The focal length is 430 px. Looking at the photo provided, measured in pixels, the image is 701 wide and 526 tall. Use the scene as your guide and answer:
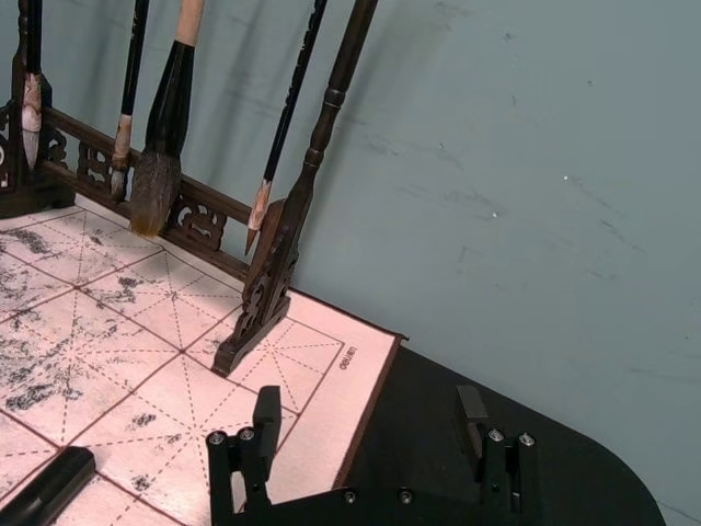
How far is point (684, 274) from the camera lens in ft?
1.158

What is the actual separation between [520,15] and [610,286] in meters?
0.234

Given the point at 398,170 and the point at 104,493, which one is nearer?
the point at 104,493

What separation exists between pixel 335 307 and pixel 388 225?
0.100m

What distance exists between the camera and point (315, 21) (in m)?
0.250

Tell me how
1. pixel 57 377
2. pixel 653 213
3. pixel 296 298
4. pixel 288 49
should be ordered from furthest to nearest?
pixel 296 298, pixel 288 49, pixel 653 213, pixel 57 377

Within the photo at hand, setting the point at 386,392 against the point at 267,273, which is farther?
the point at 386,392

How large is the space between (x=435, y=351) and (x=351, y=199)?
17.3cm

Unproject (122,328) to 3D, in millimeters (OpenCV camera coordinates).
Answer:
(-166, 48, 317)

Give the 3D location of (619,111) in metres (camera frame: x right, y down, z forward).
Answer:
(0.208, -0.117, 0.327)

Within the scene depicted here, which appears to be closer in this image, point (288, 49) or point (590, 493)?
point (590, 493)

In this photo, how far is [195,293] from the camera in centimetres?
38.5

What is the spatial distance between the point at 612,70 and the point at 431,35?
139 millimetres

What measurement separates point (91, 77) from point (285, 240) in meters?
0.313

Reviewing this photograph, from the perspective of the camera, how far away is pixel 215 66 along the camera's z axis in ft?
1.315

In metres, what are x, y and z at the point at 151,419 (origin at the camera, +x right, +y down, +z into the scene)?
(-0.121, 0.096, 0.264)

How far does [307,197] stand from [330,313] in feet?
0.526

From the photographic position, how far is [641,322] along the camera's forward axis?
0.375m

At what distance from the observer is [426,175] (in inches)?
15.09

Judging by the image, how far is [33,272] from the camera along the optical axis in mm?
335

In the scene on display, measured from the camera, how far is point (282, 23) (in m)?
0.372

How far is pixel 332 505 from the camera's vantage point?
0.339 ft

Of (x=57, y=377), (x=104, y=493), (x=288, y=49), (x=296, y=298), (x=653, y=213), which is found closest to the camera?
(x=104, y=493)
